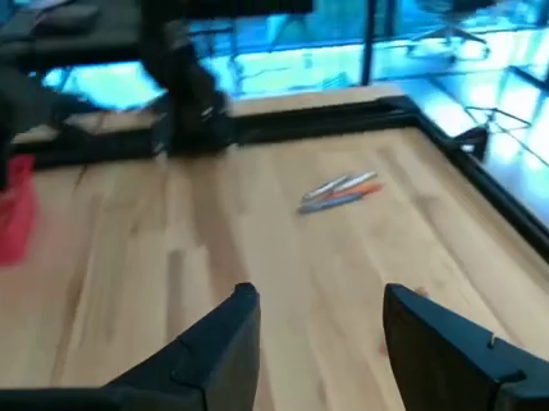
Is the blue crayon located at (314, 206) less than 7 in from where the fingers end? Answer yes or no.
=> No.
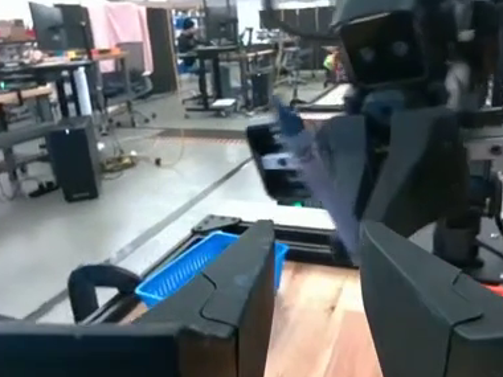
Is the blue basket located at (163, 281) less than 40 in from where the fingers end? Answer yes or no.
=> Yes.
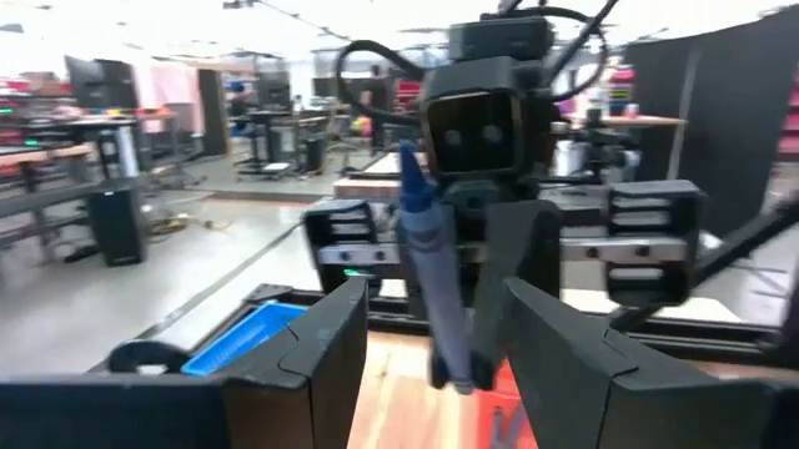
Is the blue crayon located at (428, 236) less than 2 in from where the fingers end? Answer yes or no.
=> Yes.
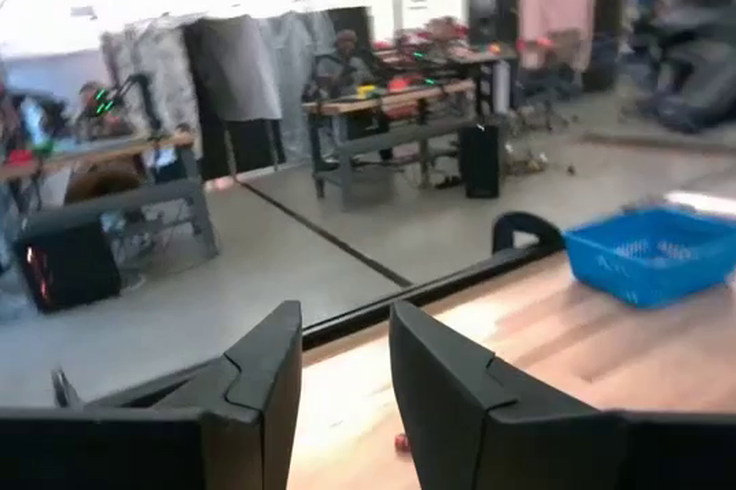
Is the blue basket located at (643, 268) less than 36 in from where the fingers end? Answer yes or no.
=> Yes.
